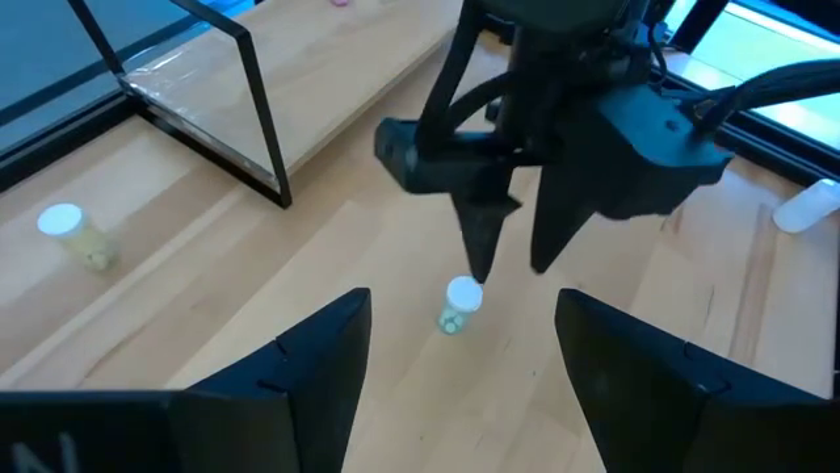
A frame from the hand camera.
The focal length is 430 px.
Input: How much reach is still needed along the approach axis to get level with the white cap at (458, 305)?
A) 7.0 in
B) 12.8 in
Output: A
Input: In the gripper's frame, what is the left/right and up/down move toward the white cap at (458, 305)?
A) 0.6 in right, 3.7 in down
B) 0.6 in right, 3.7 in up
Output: A
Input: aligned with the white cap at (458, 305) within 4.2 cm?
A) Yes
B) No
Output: B
